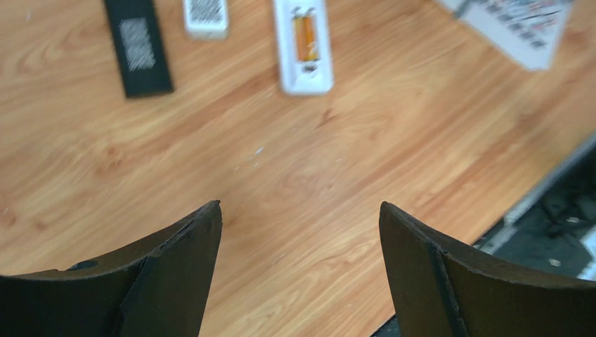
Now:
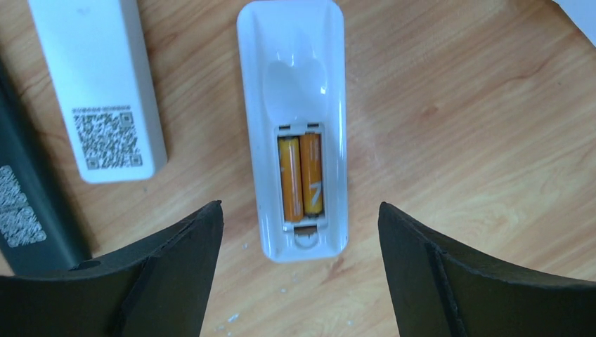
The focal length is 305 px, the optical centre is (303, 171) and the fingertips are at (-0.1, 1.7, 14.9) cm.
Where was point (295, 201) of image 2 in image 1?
[302, 49]
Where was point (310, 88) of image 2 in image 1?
out of view
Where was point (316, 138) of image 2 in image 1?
[313, 18]
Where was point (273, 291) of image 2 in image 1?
[287, 131]
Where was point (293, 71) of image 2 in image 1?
out of view
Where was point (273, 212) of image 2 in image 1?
[289, 56]
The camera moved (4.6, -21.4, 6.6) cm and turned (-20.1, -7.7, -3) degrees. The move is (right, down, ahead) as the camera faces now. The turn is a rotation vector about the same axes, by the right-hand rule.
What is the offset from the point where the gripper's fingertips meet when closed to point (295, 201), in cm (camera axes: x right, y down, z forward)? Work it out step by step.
Same point in image 1: (302, 49)
Lens distortion: small
Without the rotation = (302, 49) rotated by (20.1, 7.7, 3) degrees = (360, -104)
Disparity in y = -104 - 201 = -305 px
Pixels from centre = -104 - 171 = -275 px
Depth = (focal length · move down - pixels from centre · move ahead) / disparity = (305 · (-21.4) - (-275) · 6.6) / (-305) = (-6527 - (-1815)) / (-305) = -4712 / (-305) = 15.4 cm
Right of the camera = (x - centre x) · depth / focal length = (295 - 303) · 15.4 / 305 = -0.4 cm
Down from the camera = (y - centre y) · depth / focal length = (201 - 171) · 15.4 / 305 = 1.5 cm
Offset = (right, down, depth) - fingertips = (-0.4, 1.5, 15.4) - (-0.1, 1.7, 14.9) = (-0.3, -0.2, 0.5) cm
Between the fingers? yes
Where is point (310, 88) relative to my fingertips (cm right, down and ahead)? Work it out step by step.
Same point in image 1: out of view, so can't triangulate
Estimated depth ≈ 13.9 cm
Right of the camera = (x - centre x) · depth / focal length = (310 - 303) · 13.9 / 305 = 0.3 cm
Down from the camera = (y - centre y) · depth / focal length = (88 - 171) · 13.9 / 305 = -3.8 cm
Offset = (right, down, depth) - fingertips = (0.3, -3.8, 13.9) - (-0.1, 1.7, 14.9) = (0.4, -5.5, -1.0) cm
Between the fingers? no
